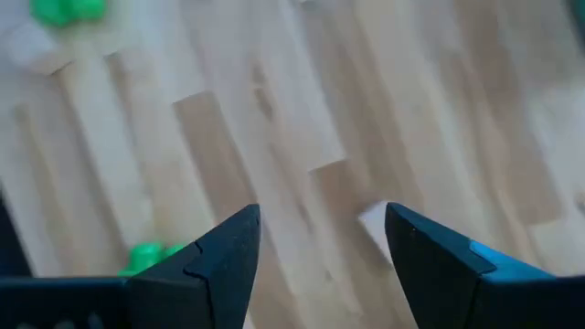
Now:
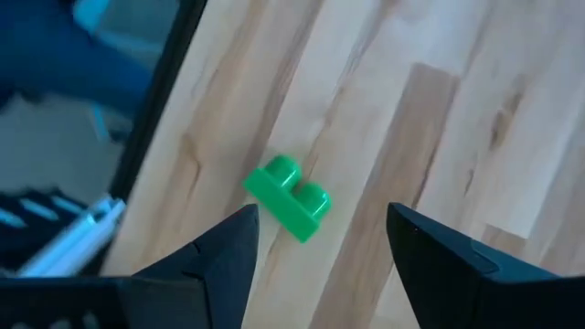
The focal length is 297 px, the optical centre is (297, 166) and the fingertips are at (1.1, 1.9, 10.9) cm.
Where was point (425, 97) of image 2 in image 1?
[198, 121]
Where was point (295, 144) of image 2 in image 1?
[143, 229]
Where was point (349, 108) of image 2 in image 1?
[157, 174]
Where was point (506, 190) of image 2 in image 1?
[304, 138]
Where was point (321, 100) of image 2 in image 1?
[134, 183]
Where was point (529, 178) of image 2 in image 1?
[312, 117]
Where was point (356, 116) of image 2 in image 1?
[166, 177]
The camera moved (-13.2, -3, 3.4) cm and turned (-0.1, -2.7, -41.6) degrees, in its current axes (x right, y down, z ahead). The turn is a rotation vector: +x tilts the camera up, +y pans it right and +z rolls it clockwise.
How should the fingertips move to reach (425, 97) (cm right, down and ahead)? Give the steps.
In image 1: (198, 121)
Lens distortion: small
Corrected for the turn = (198, 121) rotated by (0.1, 2.7, 41.6) degrees = (266, 72)
Disparity in x = 266 - 425 = -159 px
Pixels from centre = 266 - 297 = -31 px
Depth = (focal length * move right - pixels from centre * move ahead) / disparity = (297 * (-13.2) - (-31) * 3.4) / (-159) = (-3920.4 - (-105.4)) / (-159) = -3815 / (-159) = 24.0 cm
Right of the camera = (x - centre x) * depth / focal length = (425 - 297) * 24.0 / 297 = 10.3 cm
Down from the camera = (y - centre y) * depth / focal length = (97 - 166) * 24.0 / 297 = -5.6 cm
Offset = (right, down, depth) - fingertips = (10.3, -5.6, 24.0) - (1.1, 1.9, 10.9) = (9.2, -7.5, 13.1) cm
Would the fingertips close on that exact spot? no
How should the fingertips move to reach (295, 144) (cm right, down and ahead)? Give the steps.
In image 1: (143, 229)
Lens distortion: small
Corrected for the turn = (143, 229) rotated by (0.1, 2.7, 41.6) degrees = (157, 117)
Disparity in x = 157 - 295 = -138 px
Pixels from centre = 157 - 297 = -140 px
Depth = (focal length * move right - pixels from centre * move ahead) / disparity = (297 * (-13.2) - (-140) * 3.4) / (-138) = (-3920.4 - (-476)) / (-138) = -3444.4 / (-138) = 25.0 cm
Right of the camera = (x - centre x) * depth / focal length = (295 - 297) * 25.0 / 297 = -0.2 cm
Down from the camera = (y - centre y) * depth / focal length = (144 - 166) * 25.0 / 297 = -1.9 cm
Offset = (right, down, depth) - fingertips = (-0.2, -1.9, 25.0) - (1.1, 1.9, 10.9) = (-1.3, -3.8, 14.1) cm
Would the fingertips close on that exact spot? no
